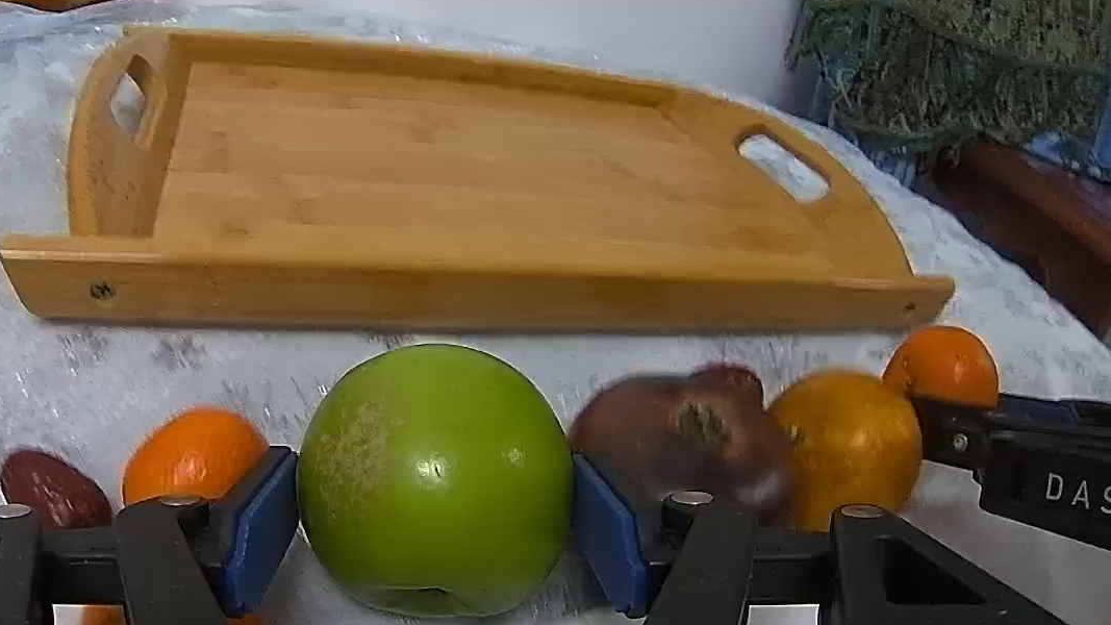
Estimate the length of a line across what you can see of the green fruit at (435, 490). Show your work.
Physical size: about 5.2 cm
Opposite edges: (435, 345), (435, 616)
Size in the image = 616 - 345 = 271 px
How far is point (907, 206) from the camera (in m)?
0.51
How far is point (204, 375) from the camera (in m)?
0.21
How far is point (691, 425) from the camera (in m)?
0.18
